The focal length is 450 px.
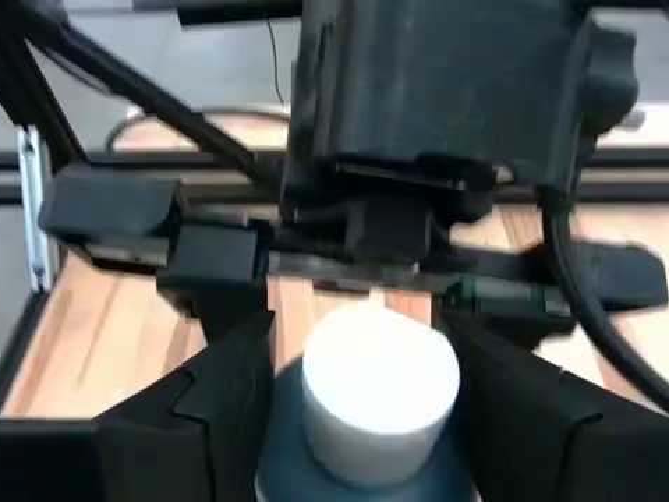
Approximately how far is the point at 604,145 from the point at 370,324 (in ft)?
1.858

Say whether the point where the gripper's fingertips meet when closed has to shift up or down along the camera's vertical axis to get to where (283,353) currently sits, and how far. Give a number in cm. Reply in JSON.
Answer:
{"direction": "down", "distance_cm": 7.0}

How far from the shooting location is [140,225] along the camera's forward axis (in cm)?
11.5

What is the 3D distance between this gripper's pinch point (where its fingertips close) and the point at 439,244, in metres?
0.047

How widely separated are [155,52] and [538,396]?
8.440ft

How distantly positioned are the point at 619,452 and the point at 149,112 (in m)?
0.420

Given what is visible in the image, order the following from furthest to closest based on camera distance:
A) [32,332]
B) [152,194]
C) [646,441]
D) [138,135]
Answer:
[138,135] → [32,332] → [152,194] → [646,441]

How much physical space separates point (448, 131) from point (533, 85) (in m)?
0.018

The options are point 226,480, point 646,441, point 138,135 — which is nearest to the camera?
point 646,441

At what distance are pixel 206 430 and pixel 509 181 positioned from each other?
0.074 meters

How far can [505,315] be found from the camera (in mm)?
129

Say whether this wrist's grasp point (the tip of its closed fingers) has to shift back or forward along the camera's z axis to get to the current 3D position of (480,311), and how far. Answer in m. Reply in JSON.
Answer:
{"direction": "forward", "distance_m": 0.020}

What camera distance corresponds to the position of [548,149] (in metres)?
0.089

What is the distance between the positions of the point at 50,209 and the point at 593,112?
12.7 centimetres

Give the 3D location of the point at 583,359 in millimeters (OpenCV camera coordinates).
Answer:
(212, 92, 394)

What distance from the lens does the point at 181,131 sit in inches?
16.25

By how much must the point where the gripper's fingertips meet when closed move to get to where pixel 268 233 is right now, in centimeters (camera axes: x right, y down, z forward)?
(-2.6, -2.4, 2.6)

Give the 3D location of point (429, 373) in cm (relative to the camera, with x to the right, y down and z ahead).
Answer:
(1.6, 2.0, 7.6)

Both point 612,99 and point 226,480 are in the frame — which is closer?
point 226,480

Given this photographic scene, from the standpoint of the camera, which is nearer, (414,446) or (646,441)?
(646,441)

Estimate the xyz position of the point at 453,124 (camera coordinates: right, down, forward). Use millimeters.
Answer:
(22, -24, 86)

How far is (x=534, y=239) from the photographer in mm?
471

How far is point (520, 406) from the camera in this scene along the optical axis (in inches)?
2.76

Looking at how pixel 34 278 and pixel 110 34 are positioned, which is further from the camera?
pixel 110 34

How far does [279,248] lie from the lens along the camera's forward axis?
0.139 meters

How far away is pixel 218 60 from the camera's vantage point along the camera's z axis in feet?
7.155

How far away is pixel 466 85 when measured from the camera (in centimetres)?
8.6
